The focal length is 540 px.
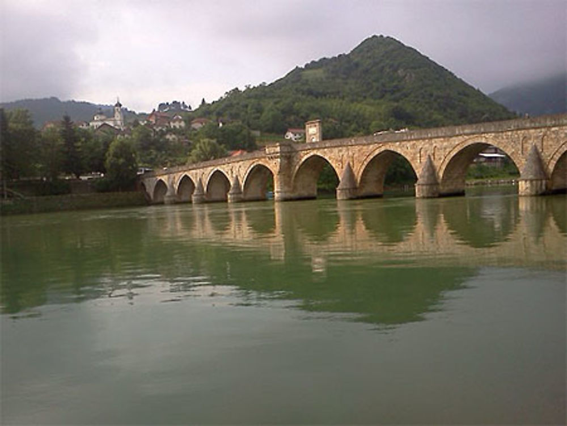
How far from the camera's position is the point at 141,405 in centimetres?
395

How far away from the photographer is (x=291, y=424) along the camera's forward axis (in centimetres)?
353

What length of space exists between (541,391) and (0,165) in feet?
184

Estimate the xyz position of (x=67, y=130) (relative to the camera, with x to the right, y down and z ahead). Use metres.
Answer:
(-25.83, -9.82, 64.50)

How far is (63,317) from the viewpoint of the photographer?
22.3ft

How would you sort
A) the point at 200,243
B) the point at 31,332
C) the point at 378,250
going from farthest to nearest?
the point at 200,243 → the point at 378,250 → the point at 31,332

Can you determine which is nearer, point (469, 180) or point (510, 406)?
point (510, 406)

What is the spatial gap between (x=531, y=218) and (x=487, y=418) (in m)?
14.1

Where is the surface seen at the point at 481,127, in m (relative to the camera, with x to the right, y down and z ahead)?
(11.13, -4.82, 30.42)

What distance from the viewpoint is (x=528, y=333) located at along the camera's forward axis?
5.00 meters

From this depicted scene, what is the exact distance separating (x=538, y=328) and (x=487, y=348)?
84 cm

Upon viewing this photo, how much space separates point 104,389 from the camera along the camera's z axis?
429cm

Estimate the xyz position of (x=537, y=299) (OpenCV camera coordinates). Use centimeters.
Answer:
(293, 99, 622)

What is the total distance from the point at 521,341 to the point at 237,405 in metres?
2.63

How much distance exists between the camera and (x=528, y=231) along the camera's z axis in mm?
12570

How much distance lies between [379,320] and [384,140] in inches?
1247

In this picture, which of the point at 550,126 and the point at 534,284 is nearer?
the point at 534,284

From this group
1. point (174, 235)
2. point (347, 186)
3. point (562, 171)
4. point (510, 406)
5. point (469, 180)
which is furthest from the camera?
point (469, 180)

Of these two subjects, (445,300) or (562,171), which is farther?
(562,171)

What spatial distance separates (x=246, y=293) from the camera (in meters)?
7.60

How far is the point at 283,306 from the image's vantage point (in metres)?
6.66

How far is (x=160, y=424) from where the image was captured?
143 inches

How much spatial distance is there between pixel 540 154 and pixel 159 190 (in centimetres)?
5188
